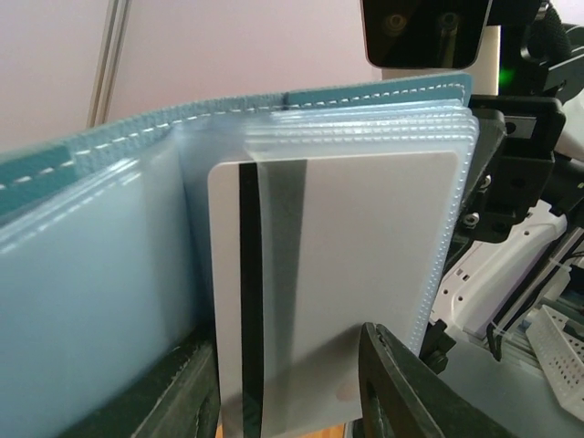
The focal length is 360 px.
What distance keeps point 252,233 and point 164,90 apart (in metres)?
0.806

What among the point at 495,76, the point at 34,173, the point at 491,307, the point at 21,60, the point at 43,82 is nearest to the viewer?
the point at 34,173

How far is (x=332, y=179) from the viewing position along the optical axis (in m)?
0.072

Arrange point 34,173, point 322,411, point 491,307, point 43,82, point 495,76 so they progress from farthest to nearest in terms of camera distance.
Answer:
point 491,307, point 43,82, point 495,76, point 322,411, point 34,173

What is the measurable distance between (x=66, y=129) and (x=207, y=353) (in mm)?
878

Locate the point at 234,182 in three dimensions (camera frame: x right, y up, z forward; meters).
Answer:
(-0.010, 0.006, 0.066)

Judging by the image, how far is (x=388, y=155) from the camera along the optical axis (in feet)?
0.242

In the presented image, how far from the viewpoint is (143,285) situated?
2.63 inches

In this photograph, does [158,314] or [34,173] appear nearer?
[34,173]

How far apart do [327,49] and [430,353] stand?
1.796 ft

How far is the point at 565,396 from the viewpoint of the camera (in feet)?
2.142

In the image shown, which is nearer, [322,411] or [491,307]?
[322,411]

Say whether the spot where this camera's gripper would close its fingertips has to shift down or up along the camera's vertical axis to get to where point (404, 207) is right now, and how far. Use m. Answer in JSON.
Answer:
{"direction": "up", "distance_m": 0.036}

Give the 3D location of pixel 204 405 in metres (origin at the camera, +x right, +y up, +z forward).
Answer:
(-0.019, -0.042, 0.078)

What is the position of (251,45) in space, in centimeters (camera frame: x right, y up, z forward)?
(-7.5, 33.9, 70.4)

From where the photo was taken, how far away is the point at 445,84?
0.083 meters

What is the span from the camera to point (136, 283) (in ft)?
0.214

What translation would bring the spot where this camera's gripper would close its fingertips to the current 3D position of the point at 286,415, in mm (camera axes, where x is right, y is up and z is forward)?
(-1, -23, 6)

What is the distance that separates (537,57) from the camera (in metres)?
0.218

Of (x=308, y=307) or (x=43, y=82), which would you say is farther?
(x=43, y=82)

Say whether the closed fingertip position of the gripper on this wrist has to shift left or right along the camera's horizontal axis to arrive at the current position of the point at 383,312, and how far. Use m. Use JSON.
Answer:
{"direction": "right", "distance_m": 0.024}

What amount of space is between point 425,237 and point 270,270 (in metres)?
0.039

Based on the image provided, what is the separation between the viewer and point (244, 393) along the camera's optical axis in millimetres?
90

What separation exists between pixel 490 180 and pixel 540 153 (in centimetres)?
3.0

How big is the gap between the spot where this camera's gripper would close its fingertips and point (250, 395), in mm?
17

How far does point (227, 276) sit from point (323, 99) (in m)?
0.042

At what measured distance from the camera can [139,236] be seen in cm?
6.4
